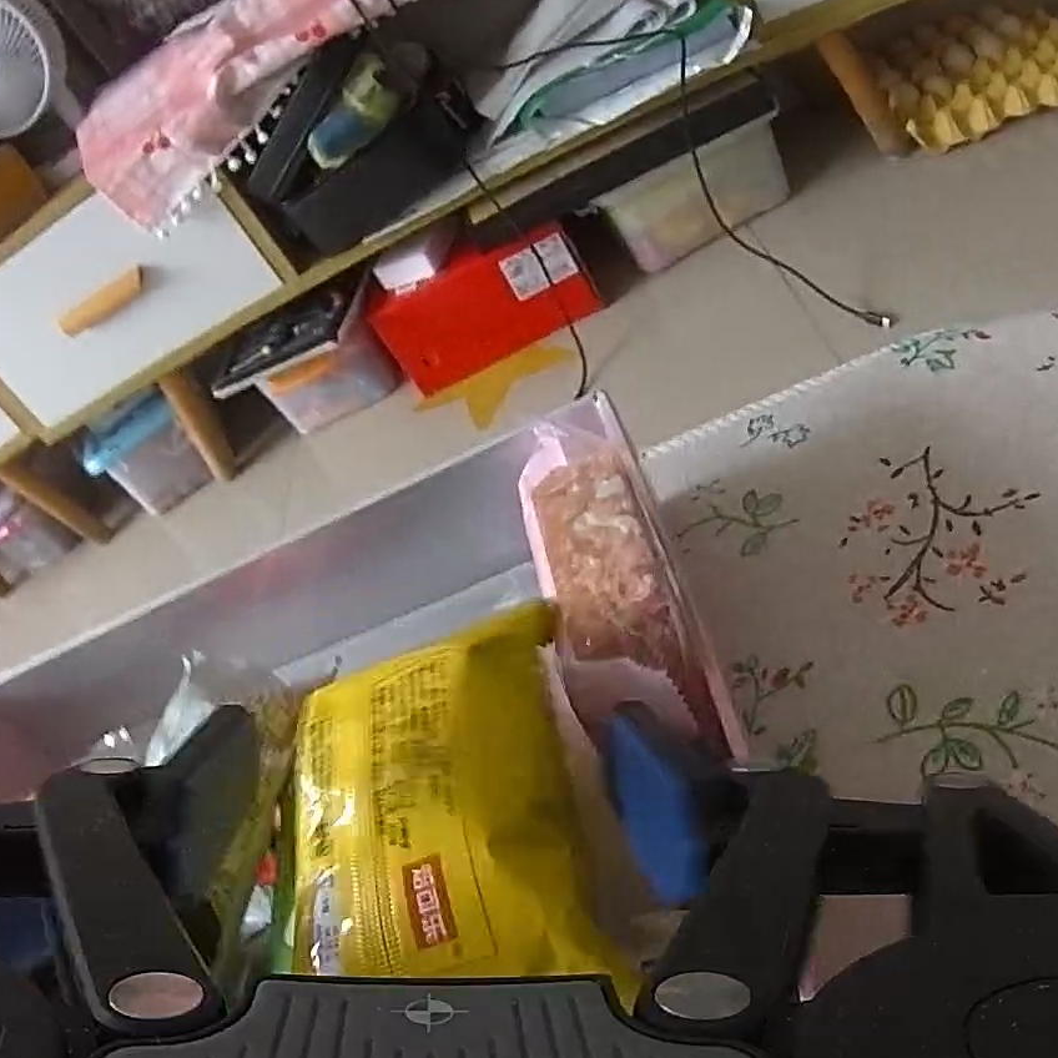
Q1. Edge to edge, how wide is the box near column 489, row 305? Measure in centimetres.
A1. Approx. 12.5 cm

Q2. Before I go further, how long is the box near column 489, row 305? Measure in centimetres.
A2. Approx. 22.1 cm

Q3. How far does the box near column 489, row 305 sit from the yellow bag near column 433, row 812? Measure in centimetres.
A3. Approx. 84.3 cm

